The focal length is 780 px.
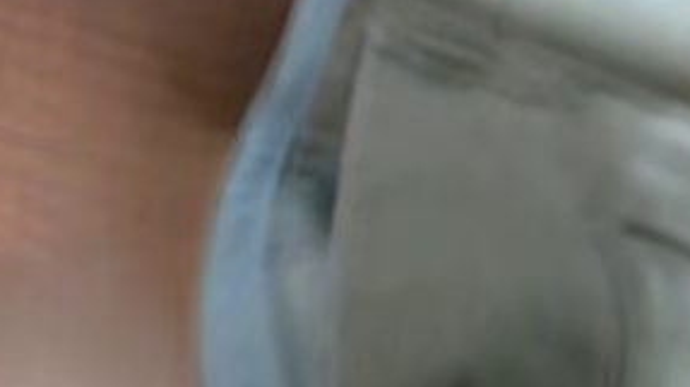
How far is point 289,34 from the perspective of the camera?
266 millimetres

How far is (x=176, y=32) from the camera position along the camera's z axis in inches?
10.16

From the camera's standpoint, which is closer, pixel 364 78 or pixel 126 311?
pixel 126 311

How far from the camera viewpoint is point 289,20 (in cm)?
26.8

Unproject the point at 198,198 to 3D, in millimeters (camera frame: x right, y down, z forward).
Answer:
(-46, 2, 252)

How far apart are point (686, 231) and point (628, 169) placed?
0.032 m

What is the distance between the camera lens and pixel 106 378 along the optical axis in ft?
0.779

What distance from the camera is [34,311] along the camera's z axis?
0.235 meters

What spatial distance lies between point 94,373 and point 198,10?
0.120m

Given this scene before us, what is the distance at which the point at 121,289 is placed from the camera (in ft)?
0.795

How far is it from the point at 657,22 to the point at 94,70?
203 mm

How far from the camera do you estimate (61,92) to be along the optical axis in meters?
0.247

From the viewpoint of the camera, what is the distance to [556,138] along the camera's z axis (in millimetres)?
277

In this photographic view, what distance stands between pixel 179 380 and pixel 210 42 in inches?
4.31

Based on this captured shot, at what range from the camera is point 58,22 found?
0.250 metres

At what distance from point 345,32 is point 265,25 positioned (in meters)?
0.027

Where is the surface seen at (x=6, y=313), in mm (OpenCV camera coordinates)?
(-101, 36, 233)

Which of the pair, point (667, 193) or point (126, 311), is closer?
point (126, 311)

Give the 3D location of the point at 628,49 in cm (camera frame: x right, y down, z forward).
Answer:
(10.6, -5.4, 29.2)

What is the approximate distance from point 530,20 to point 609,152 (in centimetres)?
5.6
